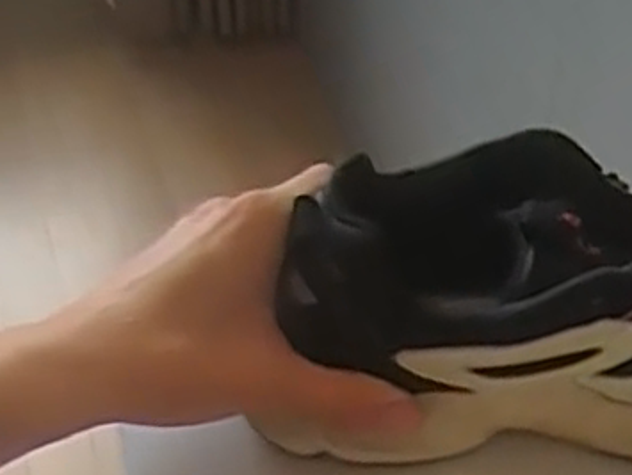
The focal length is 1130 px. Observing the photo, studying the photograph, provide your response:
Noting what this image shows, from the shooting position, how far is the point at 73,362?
1.299 ft

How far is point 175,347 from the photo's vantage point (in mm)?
402

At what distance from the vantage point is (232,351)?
1.343 feet

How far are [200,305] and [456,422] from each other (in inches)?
4.52

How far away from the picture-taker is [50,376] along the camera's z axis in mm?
395

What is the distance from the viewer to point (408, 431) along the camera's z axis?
0.438 meters

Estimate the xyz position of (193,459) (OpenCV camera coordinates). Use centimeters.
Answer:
(-4.6, 8.3, 41.9)

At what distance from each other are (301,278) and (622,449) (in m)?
0.153

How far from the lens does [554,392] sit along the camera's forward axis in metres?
0.428

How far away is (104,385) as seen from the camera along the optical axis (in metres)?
0.398

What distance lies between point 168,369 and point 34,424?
5.1cm

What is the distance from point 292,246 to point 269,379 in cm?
5.0

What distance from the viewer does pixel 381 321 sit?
16.24 inches

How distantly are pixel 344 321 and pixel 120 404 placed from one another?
8.6 centimetres

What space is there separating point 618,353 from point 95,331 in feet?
0.623

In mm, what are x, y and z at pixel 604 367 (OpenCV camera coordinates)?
(108, 49, 414)

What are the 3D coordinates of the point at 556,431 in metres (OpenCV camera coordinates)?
(0.097, 0.078, 0.447)

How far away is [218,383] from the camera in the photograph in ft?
1.341
